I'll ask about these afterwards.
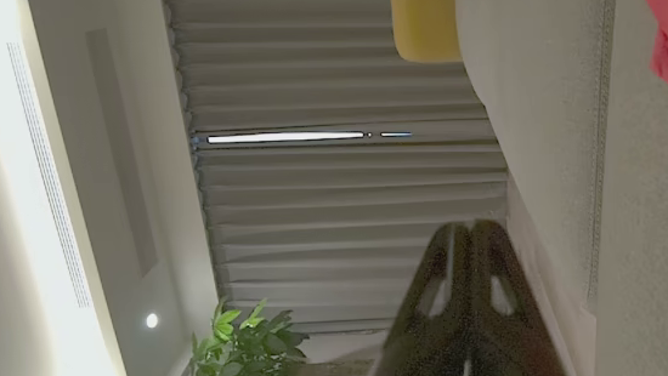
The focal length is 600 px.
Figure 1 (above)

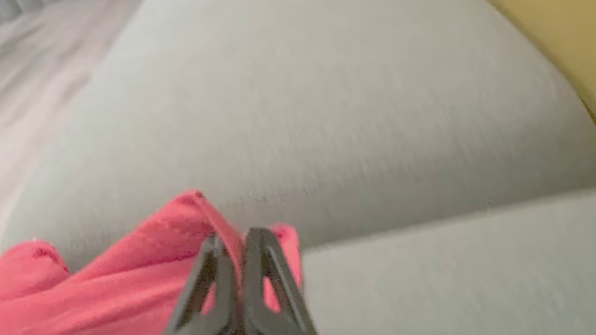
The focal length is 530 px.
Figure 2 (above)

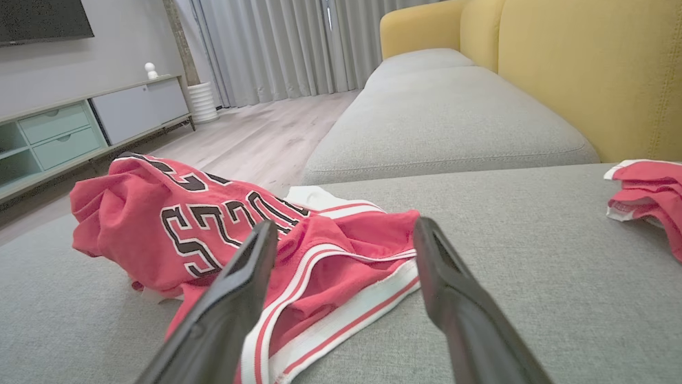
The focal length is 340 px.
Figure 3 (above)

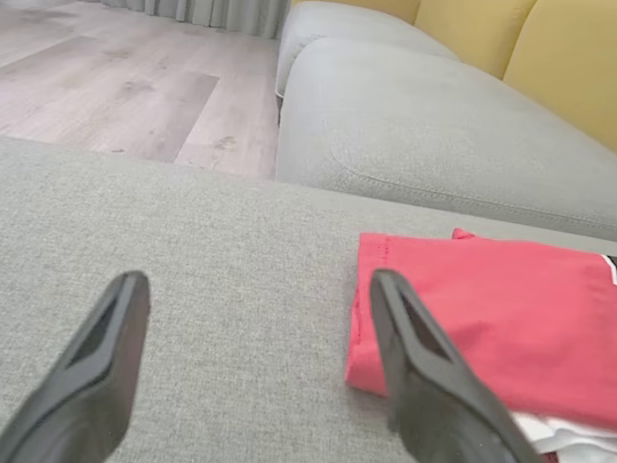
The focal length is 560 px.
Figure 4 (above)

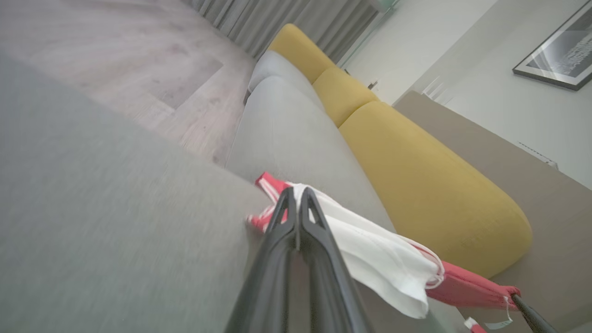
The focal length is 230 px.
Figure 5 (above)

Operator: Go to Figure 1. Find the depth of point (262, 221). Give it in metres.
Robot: approximately 4.20 m
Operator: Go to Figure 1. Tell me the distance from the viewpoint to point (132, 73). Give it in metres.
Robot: approximately 3.90 m
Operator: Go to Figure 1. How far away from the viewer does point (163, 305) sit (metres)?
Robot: approximately 4.22 m
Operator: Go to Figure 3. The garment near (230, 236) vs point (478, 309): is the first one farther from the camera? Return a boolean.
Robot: true
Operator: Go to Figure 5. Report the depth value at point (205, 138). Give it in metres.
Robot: approximately 1.01 m
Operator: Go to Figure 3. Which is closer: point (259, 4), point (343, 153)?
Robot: point (343, 153)
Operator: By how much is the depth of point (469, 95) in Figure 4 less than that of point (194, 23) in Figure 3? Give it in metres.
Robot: 2.59 m
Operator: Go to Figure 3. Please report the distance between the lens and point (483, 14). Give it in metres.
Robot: approximately 1.63 m
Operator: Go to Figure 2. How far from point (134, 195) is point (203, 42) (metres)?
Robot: approximately 0.28 m
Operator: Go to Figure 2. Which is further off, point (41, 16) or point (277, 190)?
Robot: point (41, 16)
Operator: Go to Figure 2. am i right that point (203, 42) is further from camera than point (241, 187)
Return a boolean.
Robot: true
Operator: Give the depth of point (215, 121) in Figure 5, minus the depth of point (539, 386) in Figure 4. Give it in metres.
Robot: 0.93 m
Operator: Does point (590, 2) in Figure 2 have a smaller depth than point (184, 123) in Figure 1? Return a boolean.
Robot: true
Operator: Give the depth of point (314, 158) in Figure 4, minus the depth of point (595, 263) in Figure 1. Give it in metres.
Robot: 0.17 m
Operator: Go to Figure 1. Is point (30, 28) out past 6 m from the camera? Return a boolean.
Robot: false
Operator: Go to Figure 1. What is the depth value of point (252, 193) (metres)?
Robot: approximately 4.15 m
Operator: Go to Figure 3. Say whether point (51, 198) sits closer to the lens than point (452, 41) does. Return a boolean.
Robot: true
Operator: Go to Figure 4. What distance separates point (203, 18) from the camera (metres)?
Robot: approximately 3.54 m
